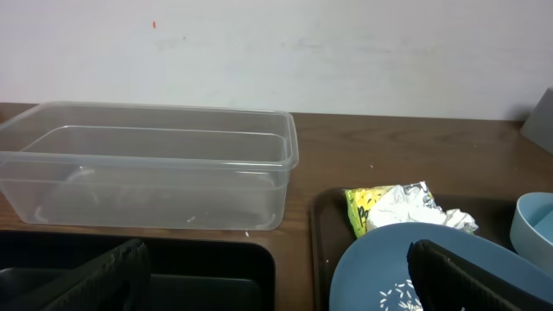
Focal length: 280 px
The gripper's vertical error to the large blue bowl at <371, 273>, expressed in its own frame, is 14 cm down.
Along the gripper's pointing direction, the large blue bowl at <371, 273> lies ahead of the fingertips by 11 cm.
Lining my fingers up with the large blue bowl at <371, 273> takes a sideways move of 9 cm right.
